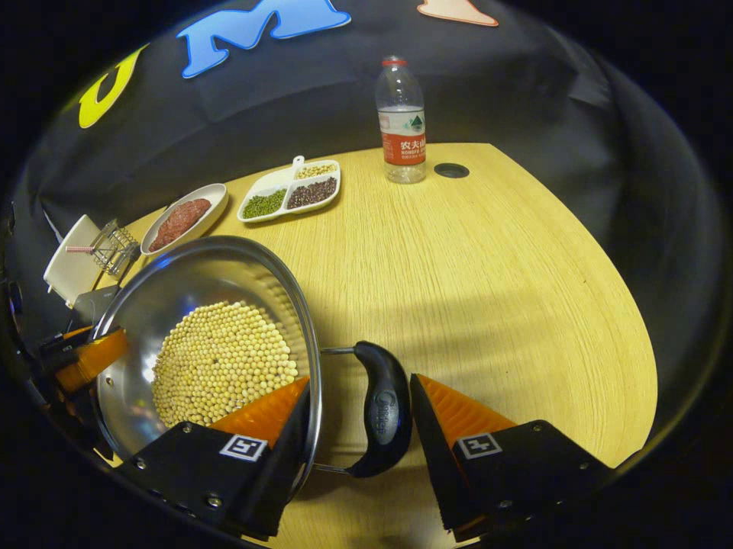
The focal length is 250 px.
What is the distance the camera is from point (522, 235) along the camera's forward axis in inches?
9.08

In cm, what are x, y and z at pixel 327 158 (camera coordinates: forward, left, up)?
(44.4, 7.8, 27.0)

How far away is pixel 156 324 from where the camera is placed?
18.9 cm

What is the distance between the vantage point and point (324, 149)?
17.09 inches

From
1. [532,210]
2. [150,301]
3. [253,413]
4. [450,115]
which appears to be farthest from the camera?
[450,115]

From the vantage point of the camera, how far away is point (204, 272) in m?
0.21

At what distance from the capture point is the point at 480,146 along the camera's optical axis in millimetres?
402

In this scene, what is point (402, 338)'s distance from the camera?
17.9cm

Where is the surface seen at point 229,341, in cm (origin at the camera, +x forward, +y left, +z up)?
(18.4, 12.1, -6.7)

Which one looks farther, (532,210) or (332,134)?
(332,134)

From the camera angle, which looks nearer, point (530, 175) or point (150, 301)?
point (150, 301)

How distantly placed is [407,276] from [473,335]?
0.276ft

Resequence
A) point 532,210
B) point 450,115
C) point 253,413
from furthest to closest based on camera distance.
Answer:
point 450,115
point 532,210
point 253,413

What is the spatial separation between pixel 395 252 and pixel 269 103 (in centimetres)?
41.0

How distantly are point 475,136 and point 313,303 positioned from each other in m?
0.49

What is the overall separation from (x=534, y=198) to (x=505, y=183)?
0.178ft

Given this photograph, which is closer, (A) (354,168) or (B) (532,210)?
(B) (532,210)

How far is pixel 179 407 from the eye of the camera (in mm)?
138

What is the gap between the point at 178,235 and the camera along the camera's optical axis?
33.1 cm

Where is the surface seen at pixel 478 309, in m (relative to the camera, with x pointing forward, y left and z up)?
(0.185, -0.092, -0.032)

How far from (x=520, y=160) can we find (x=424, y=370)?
55.4cm

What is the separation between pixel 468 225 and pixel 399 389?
0.698ft

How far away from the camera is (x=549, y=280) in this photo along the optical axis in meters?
0.19
